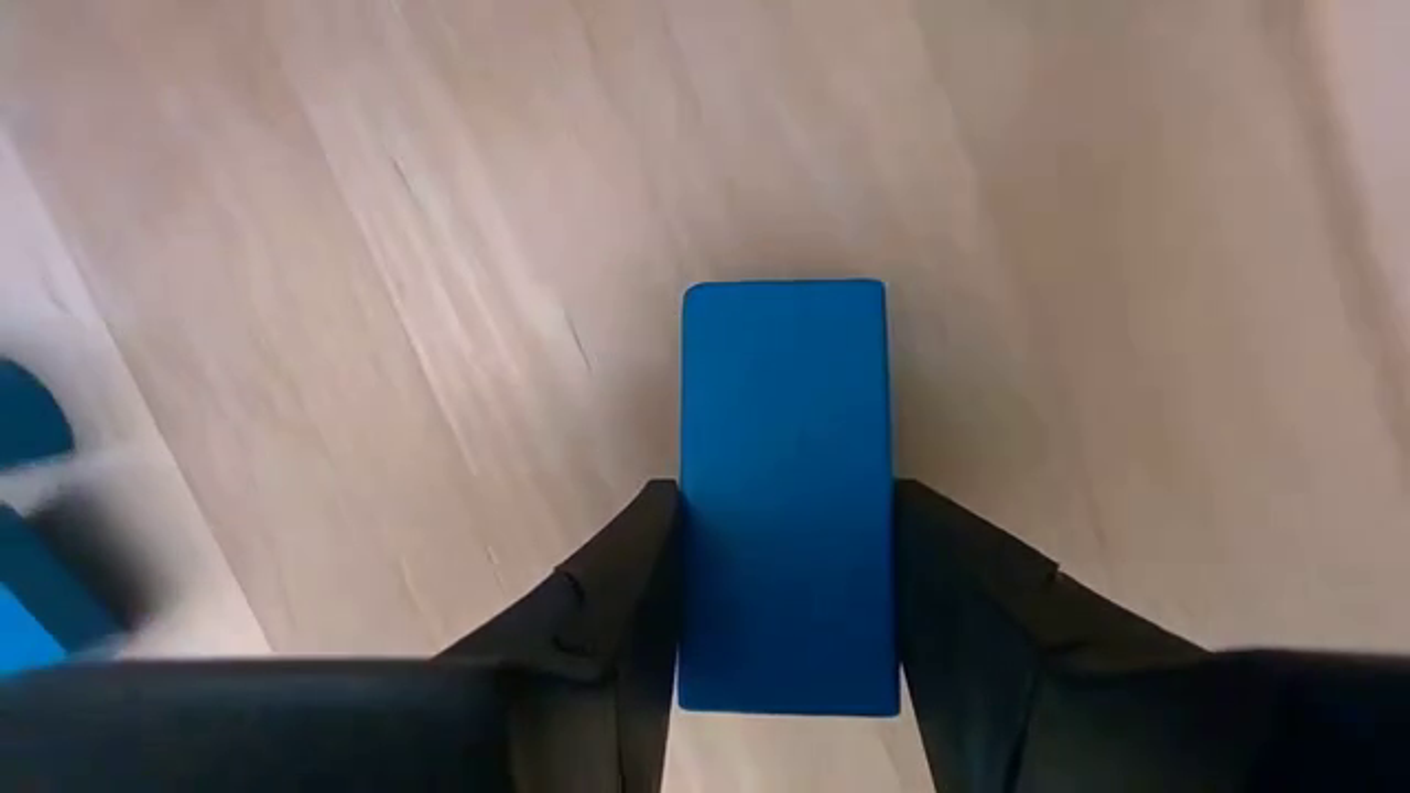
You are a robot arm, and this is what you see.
The physical width of the blue block @ (785, 388) comes out to 2.7cm.
The longest measurement of the blue block @ (785, 388) is around 5.7cm.
Relative to the camera, the blue block @ (785, 388) sits at a depth of 9.7cm.
